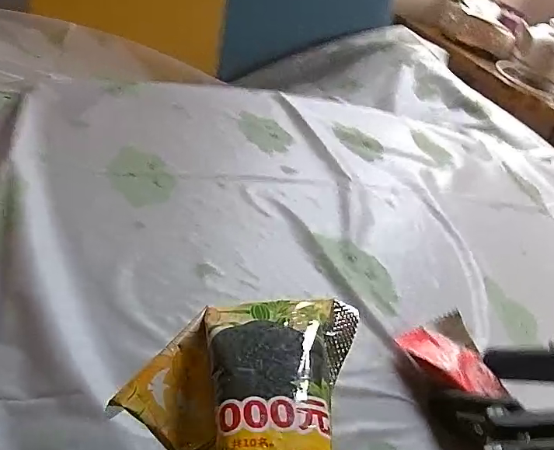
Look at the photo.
- Measure how far the surface at (113, 445) and the surface at (348, 149) are from each other. Measure in cm.
- Approximately 33.8cm.
- Need depth of the surface at (113, 445) from the camera. Measure in cm.
- Around 15.6cm.
- Kindly provide the distance between the surface at (326, 123) and the surface at (496, 8). Measure in cm.
- That's roughly 107.8cm.
- Please tell me the depth of the surface at (351, 446) as seen from the camera. Measure in cm.
- Its depth is about 18.8cm.
